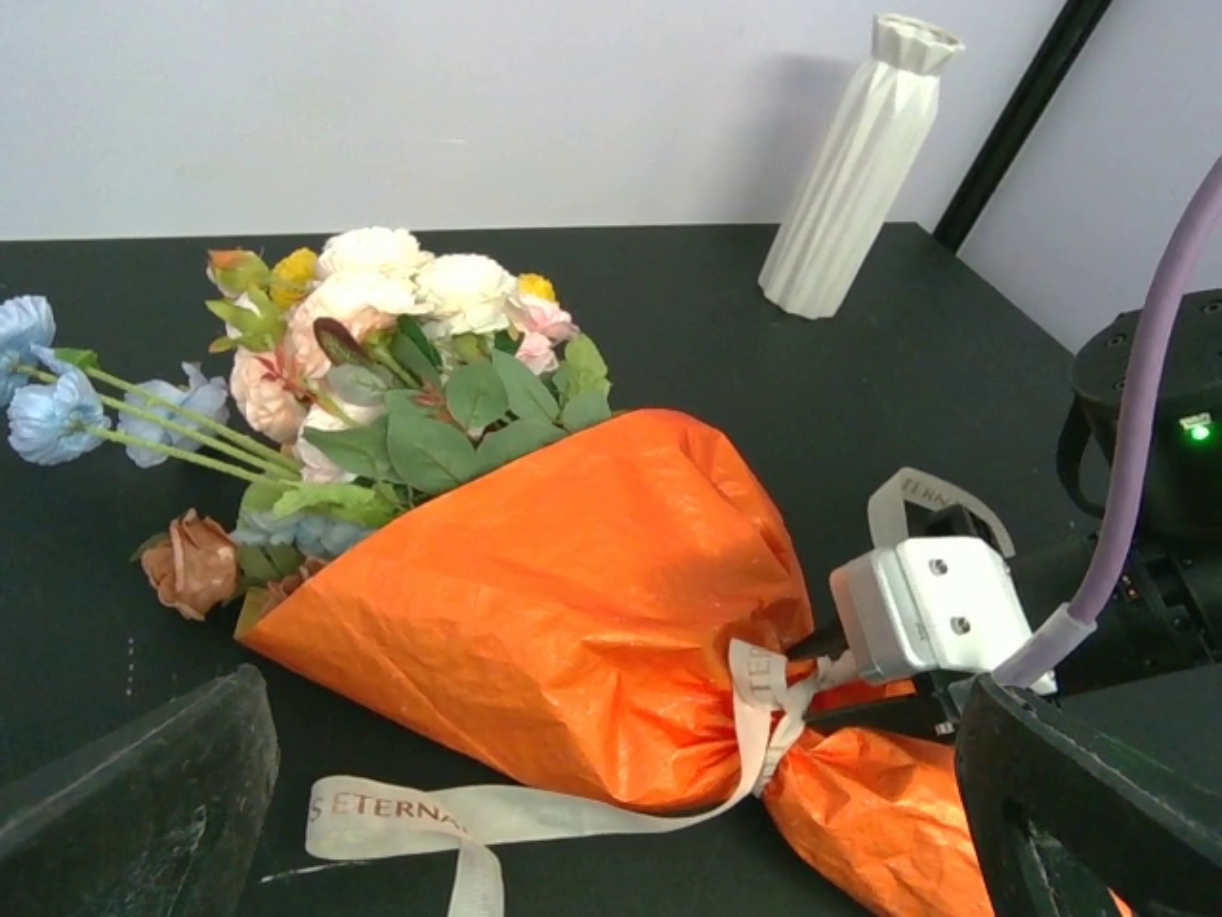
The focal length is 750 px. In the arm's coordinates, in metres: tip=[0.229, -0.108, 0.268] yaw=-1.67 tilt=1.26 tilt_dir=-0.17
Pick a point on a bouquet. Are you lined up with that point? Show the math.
Bouquet: at (520, 568)
Where the gripper would land, going straight down: below the image
Gap right in the image ≈ -0.006 m
Gap up in the image ≈ 0.159 m
Image right, in the arm's axes = (cos(yaw), sin(yaw)) = (cos(-1.67), sin(-1.67)) = (-0.099, -0.995)
Image up, in the arm's axes = (-sin(yaw), cos(yaw)) = (0.995, -0.099)
Move = gap right · image right + gap up · image up = -0.006 · (-0.099, -0.995) + 0.159 · (0.995, -0.099) = (0.159, -0.010) m
Goal = tip + move = (0.229, -0.108) + (0.159, -0.010) = (0.388, -0.118) m
Distance to move = √(0.159² + (-0.010)²) = 0.159 m
Lined up (within 0.02 m)? 0.159 ≥ 0.02, so no
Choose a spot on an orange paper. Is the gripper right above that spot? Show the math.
Orange paper: at (545, 619)
Where the gripper would land, going straight down: below the image
Gap right in the image ≈ 0.008 m
Gap up in the image ≈ 0.136 m
Image right, in the arm's axes = (cos(yaw), sin(yaw)) = (cos(-1.67), sin(-1.67)) = (-0.099, -0.995)
Image up, in the arm's axes = (-sin(yaw), cos(yaw)) = (0.995, -0.099)
Move = gap right · image right + gap up · image up = 0.008 · (-0.099, -0.995) + 0.136 · (0.995, -0.099) = (0.135, -0.021) m
Goal = tip + move = (0.229, -0.108) + (0.135, -0.021) = (0.364, -0.129) m
Distance to move = √(0.135² + (-0.021)²) = 0.137 m
Lined up (within 0.02 m)? 0.137 ≥ 0.02, so no
